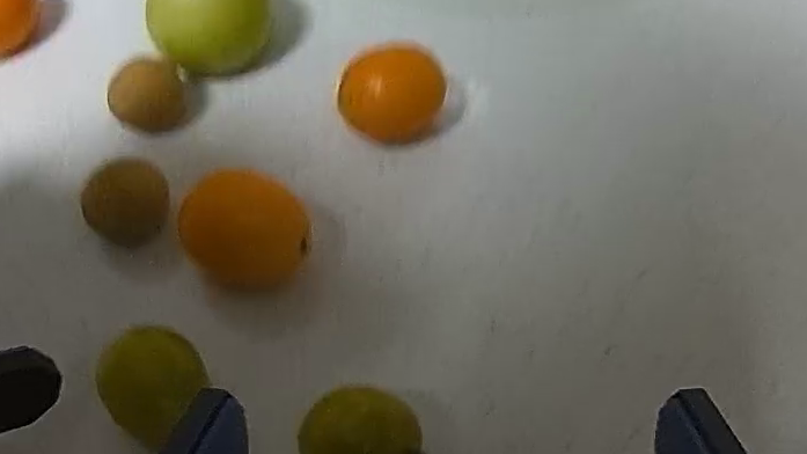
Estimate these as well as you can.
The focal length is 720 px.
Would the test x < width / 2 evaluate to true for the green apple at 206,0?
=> Yes.
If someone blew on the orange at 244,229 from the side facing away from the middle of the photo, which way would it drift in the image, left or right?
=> Right.
